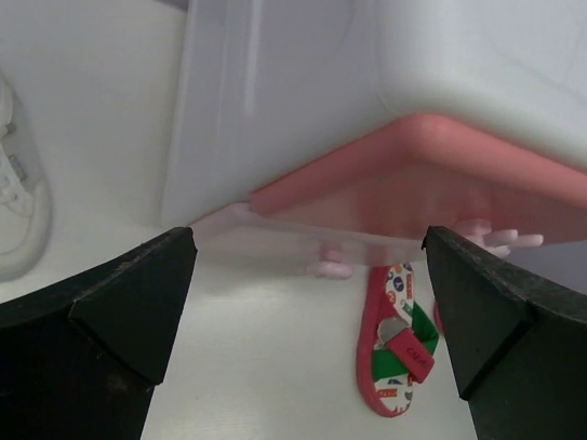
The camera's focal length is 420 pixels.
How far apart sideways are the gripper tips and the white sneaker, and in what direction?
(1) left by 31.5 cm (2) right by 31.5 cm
1
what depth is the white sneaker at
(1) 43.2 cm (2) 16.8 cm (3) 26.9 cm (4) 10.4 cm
1
